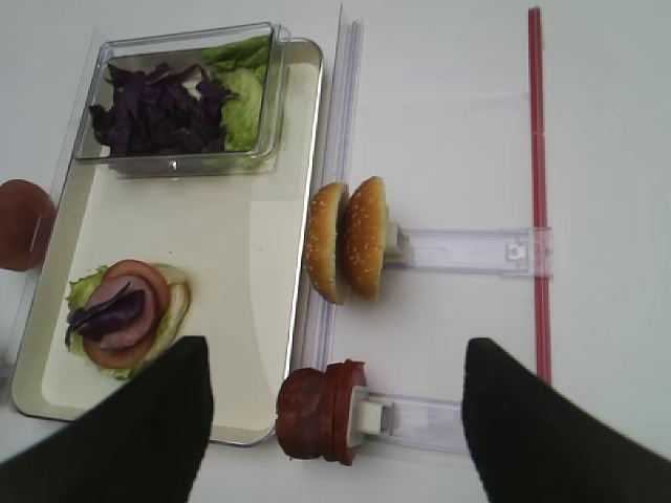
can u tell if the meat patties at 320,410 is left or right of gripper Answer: Left.
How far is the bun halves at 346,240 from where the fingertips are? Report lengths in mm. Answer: About 247 millimeters.
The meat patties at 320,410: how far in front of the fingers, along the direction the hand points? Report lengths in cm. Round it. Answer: About 18 centimeters.
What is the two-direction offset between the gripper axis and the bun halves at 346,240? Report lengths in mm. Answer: Right by 7 millimeters, down by 63 millimeters.
